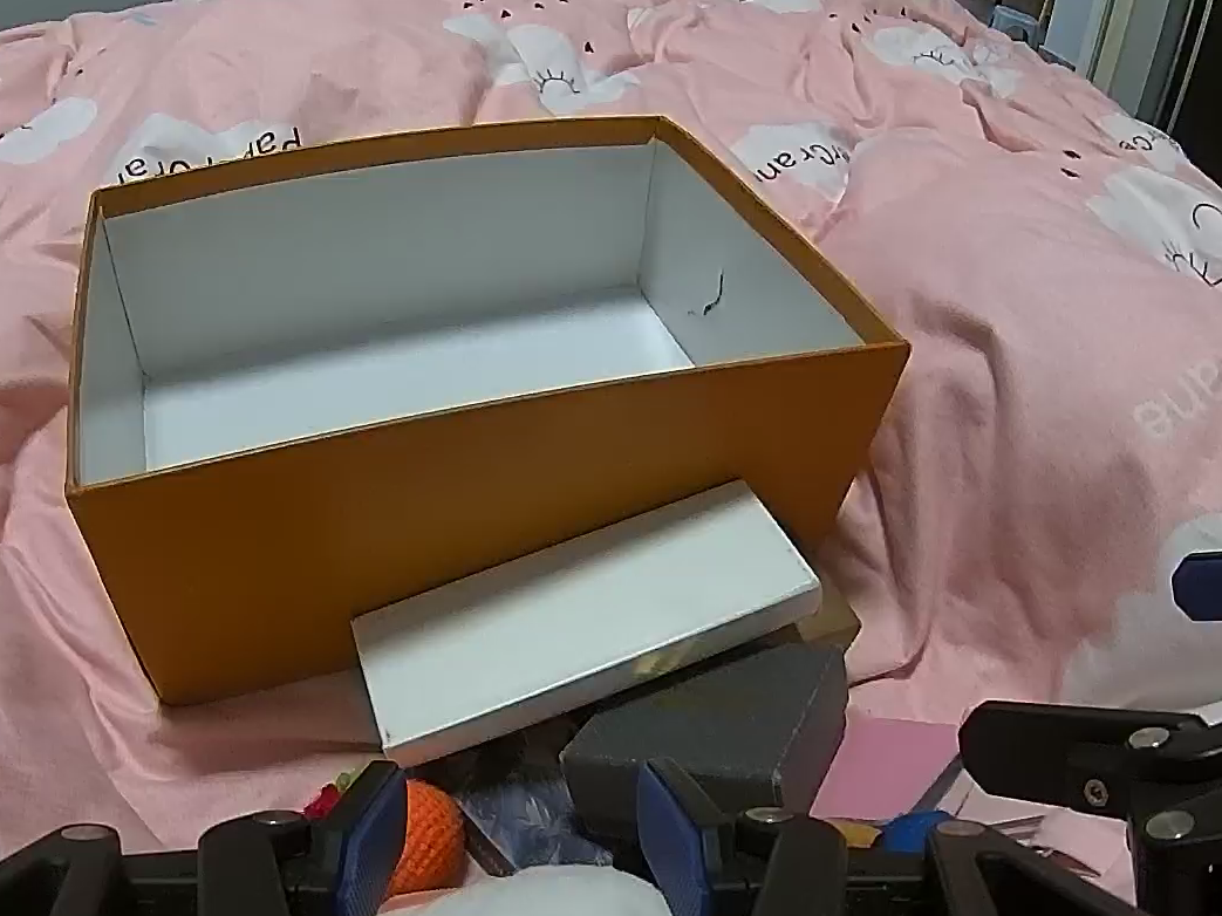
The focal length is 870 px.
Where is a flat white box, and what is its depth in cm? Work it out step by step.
Location: (579, 621)
Endpoints: (370, 698), (790, 544)
Apparent span = sqrt((790 - 370)^2 + (698 - 544)^2) = 447 px
True span: about 15.4 cm
Depth = focal length * true span / apparent span = 870 * 15.4 / 447 = 30.0 cm
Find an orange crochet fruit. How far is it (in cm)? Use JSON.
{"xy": [430, 831], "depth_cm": 27.0}
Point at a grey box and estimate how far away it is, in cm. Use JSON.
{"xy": [705, 726], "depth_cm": 26.1}
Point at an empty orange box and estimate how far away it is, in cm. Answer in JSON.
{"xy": [471, 517], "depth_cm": 29.2}
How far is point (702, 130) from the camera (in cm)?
62.3
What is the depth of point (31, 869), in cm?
7.9
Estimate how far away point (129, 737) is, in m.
0.307
